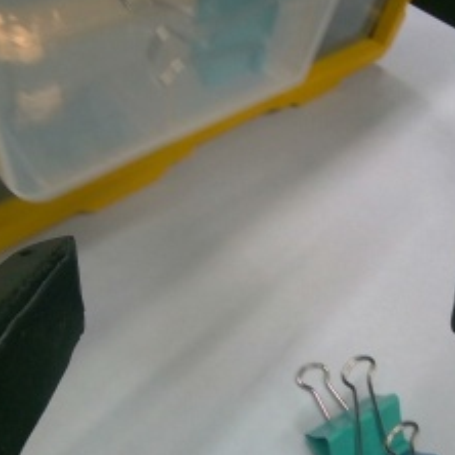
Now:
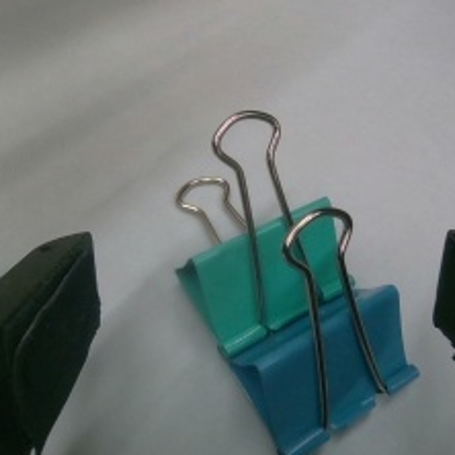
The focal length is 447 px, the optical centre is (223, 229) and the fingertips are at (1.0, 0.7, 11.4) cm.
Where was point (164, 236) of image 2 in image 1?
[292, 406]
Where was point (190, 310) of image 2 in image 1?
out of view
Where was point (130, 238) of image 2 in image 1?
[271, 406]
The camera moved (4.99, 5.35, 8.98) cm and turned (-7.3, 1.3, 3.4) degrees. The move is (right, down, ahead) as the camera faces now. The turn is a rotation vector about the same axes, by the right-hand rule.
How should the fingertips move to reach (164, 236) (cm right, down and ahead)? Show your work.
In image 1: (292, 406)
Lens distortion: small
Corrected for the turn = (292, 406) rotated by (7.3, -1.3, -3.4) degrees = (287, 339)
Disparity in x = 287 - 164 = 123 px
Pixels from centre = 287 - 223 = 64 px
Depth = (focal length * move right - pixels from centre * move ahead) / disparity = (447 * 4.99 - 64 * 8.98) / 123 = (2230.53 - 574.72) / 123 = 1655.81 / 123 = 13.5 cm
Right of the camera = (x - centre x) * depth / focal length = (164 - 223) * 13.5 / 447 = -1.8 cm
Down from the camera = (y - centre y) * depth / focal length = (236 - 229) * 13.5 / 447 = 0.2 cm
Offset = (right, down, depth) - fingertips = (-1.8, 0.2, 13.5) - (1.0, 0.7, 11.4) = (-2.8, -0.5, 2.1) cm
Between the fingers? no
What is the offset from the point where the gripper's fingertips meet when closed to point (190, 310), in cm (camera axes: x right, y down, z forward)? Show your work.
In image 1: out of view, so can't triangulate
Depth by eye ~ 12.3 cm
Right of the camera = (x - centre x) * depth / focal length = (190 - 223) * 12.3 / 447 = -0.9 cm
Down from the camera = (y - centre y) * depth / focal length = (310 - 229) * 12.3 / 447 = 2.2 cm
Offset = (right, down, depth) - fingertips = (-0.9, 2.2, 12.3) - (1.0, 0.7, 11.4) = (-1.9, 1.5, 0.9) cm
Between the fingers? maybe
